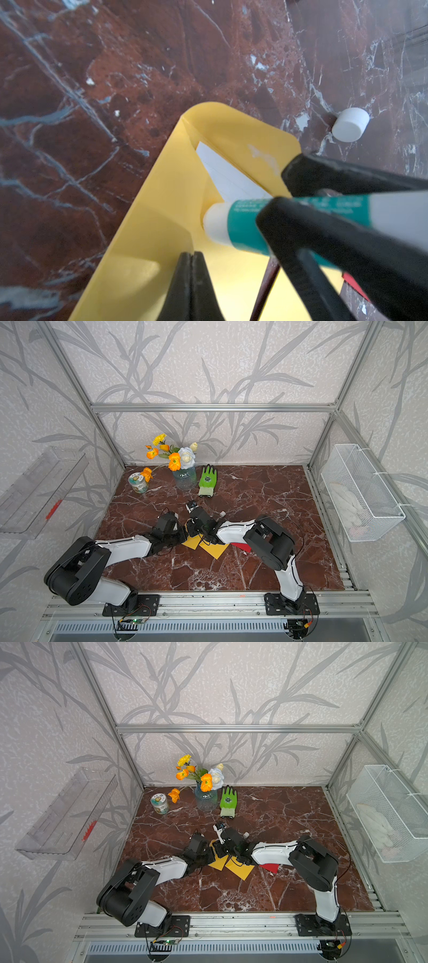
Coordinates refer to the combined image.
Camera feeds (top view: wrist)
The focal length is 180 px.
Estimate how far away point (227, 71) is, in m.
0.12
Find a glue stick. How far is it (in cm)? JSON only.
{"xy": [243, 222], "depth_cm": 7.9}
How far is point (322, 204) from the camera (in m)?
0.06
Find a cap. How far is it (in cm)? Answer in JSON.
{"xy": [350, 126], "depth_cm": 16.8}
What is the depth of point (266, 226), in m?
0.06
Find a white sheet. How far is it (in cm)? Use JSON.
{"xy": [224, 172], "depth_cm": 11.3}
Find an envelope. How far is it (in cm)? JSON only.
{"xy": [157, 200], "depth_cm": 9.0}
